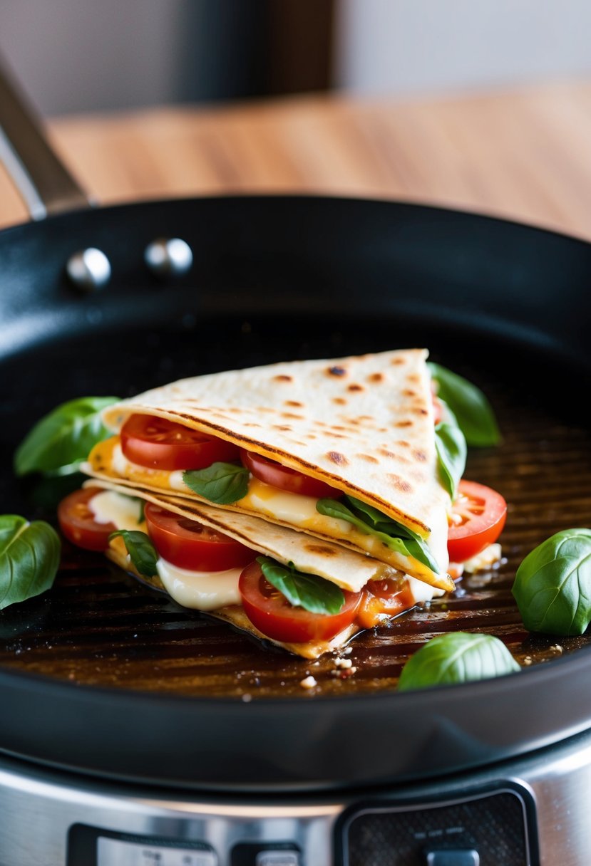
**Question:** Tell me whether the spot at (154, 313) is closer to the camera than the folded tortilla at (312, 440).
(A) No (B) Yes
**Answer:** (A) No

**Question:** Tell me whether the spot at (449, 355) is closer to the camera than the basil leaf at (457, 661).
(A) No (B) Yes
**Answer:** (A) No

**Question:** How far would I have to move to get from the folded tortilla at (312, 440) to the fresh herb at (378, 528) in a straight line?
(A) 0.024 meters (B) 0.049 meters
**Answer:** (B) 0.049 meters

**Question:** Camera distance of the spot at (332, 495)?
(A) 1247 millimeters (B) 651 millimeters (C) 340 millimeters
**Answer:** (B) 651 millimeters

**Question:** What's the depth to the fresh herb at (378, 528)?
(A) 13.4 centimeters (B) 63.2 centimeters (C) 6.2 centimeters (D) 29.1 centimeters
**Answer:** (B) 63.2 centimeters

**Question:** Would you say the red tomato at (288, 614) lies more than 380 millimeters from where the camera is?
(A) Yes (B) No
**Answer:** (A) Yes

